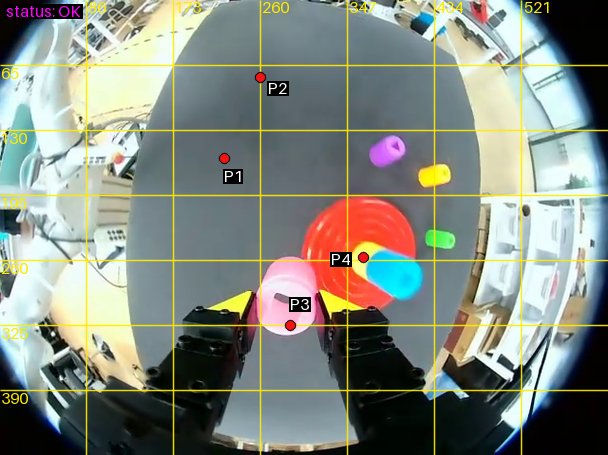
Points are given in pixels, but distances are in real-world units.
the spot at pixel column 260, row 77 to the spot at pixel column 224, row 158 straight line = 6.1 inches
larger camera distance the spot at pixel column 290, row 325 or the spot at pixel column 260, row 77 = The spot at pixel column 260, row 77
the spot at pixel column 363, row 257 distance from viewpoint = 8.9 inches
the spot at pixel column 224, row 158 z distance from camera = 10.6 inches
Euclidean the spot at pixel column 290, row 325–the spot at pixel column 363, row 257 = 5.7 inches
